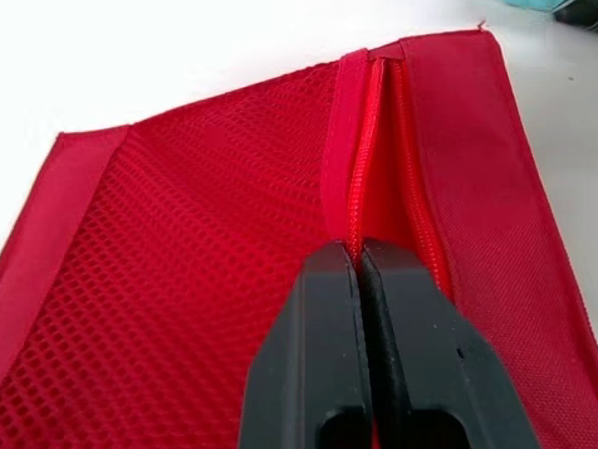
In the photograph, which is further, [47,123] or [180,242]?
[47,123]

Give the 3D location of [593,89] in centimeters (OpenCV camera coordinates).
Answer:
(11.6, -5.3, 18.9)

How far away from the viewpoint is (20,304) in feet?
0.508

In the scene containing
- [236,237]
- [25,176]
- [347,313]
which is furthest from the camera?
[25,176]

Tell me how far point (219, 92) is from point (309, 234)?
0.109m

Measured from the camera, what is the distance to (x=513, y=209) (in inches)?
4.92

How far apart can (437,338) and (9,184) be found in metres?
0.191

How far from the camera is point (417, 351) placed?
0.209 ft

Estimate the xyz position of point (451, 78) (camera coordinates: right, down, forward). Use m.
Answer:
(0.046, -0.044, 0.145)

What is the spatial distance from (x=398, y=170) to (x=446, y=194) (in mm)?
13

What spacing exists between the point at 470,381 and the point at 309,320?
0.022m

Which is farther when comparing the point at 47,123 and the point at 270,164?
the point at 47,123

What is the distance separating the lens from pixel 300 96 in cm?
16.8

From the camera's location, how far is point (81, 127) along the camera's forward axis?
214 millimetres

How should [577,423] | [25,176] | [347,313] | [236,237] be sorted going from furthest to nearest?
[25,176], [236,237], [577,423], [347,313]

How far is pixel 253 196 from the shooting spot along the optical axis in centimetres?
15.0

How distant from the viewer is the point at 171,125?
187 mm

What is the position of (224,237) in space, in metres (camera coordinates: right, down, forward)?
(-0.022, 0.004, 0.145)

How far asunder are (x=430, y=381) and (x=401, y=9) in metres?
0.222

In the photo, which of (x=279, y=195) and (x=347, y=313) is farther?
(x=279, y=195)

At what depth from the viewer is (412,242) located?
0.382ft

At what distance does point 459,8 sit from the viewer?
0.234 meters

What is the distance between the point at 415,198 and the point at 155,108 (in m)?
0.137
